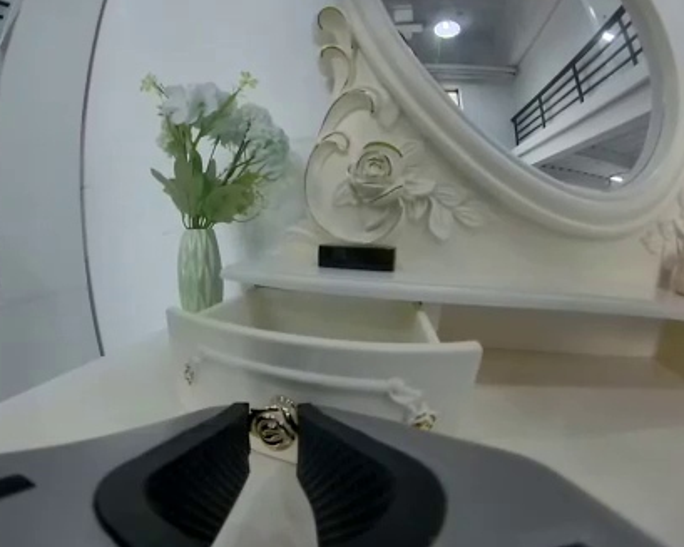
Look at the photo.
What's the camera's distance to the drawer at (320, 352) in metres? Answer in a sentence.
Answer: It's about 0.123 m away.
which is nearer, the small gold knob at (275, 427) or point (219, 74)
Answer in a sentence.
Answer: The small gold knob at (275, 427) is the nearer one.
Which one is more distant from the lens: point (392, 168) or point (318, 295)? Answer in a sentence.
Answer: I'd go with point (392, 168).
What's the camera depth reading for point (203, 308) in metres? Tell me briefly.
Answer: Somewhere near 0.259 m.
